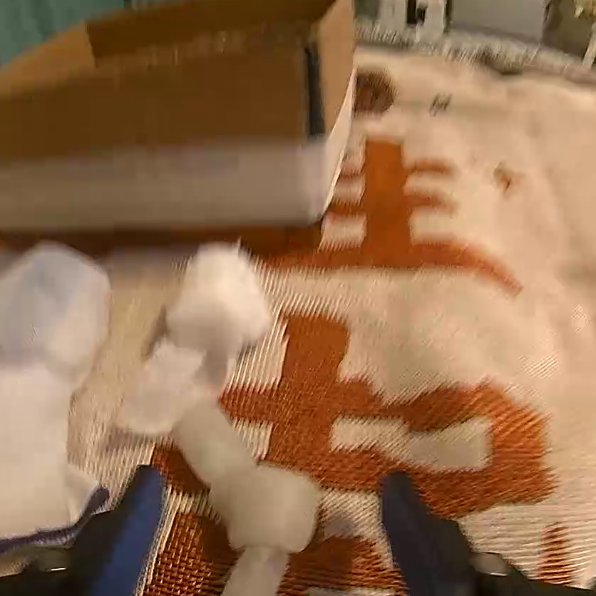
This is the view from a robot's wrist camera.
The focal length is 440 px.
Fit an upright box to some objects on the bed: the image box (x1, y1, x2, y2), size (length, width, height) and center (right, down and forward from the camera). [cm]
white cable bundle: [119, 244, 272, 438], [7.9, 4.0, 3.1], [-3.4, 1.7, 16.3] cm
white translucent plastic object: [166, 244, 272, 359], [4.5, 3.7, 3.1], [-2.6, 0.5, 17.4] cm
white translucent plastic object: [118, 339, 217, 438], [3.9, 2.3, 1.7], [-4.9, 3.5, 15.6] cm

